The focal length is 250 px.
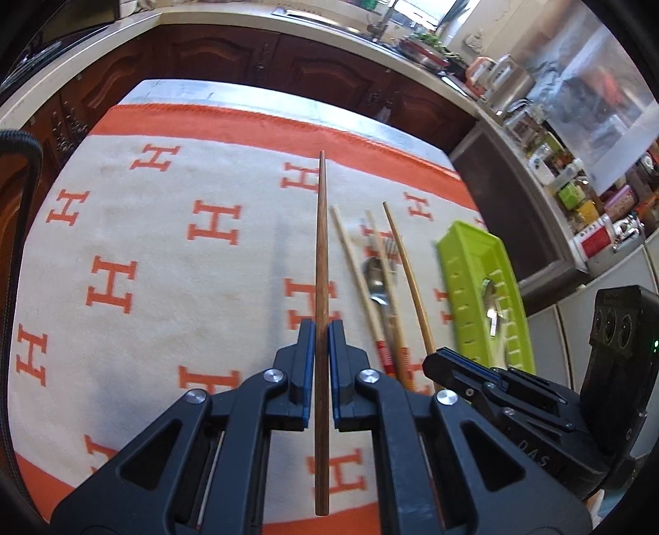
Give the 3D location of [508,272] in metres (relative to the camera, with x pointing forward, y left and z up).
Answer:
(0.298, -0.272, -0.021)

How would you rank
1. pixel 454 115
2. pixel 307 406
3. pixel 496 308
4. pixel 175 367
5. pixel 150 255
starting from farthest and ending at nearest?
pixel 454 115
pixel 496 308
pixel 150 255
pixel 175 367
pixel 307 406

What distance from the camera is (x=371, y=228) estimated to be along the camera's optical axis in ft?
0.935

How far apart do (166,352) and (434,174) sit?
48.7 cm

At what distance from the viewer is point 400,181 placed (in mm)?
363

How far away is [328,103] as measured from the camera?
0.699m

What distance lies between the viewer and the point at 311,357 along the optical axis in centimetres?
9.2

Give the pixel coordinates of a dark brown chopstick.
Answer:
(321, 255)

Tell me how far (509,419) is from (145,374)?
0.223 meters

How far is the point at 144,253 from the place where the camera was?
6.91 inches

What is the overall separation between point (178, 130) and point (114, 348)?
260 millimetres

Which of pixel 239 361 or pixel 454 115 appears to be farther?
pixel 454 115

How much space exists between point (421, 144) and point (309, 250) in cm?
42.4

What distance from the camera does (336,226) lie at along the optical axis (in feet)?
0.873

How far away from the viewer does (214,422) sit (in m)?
0.062

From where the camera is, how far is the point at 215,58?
49.3 centimetres

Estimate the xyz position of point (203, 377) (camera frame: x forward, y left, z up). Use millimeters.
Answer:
(152, 85, -85)

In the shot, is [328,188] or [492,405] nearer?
[492,405]
